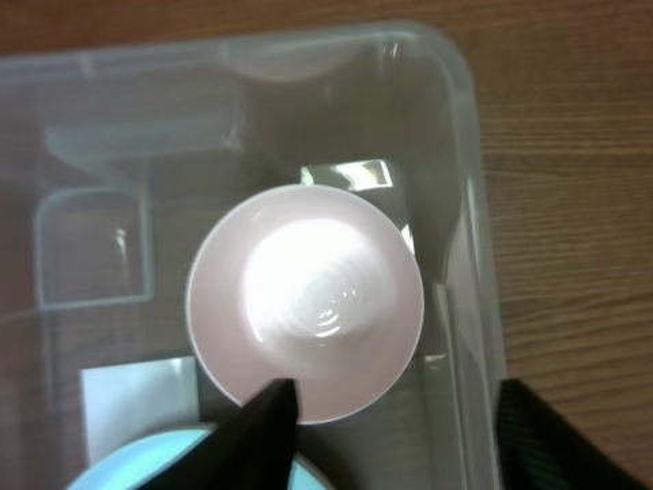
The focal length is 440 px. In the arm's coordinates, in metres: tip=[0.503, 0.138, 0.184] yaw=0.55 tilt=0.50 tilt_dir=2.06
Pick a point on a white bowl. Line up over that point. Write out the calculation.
White bowl: pixel (306, 287)
Where the gripper would land: (381, 329)
Gap right in the image ≈ -0.039 m
Gap up in the image ≈ 0.022 m
Image right, in the arm's axes = (cos(yaw), sin(yaw)) = (cos(0.55), sin(0.55)) = (0.853, 0.523)
Image up, in the arm's axes = (-sin(yaw), cos(yaw)) = (-0.523, 0.853)
Move = gap right · image right + gap up · image up = -0.039 · (0.853, 0.523) + 0.022 · (-0.523, 0.853) = (-0.045, -0.002) m
New position = tip + move = (0.503, 0.138) + (-0.045, -0.002) = (0.458, 0.136) m
Distance to move = √((-0.045)² + (-0.002)²) = 0.045 m
Already lined up (within 0.02 m)? 0.045 ≥ 0.02, so no
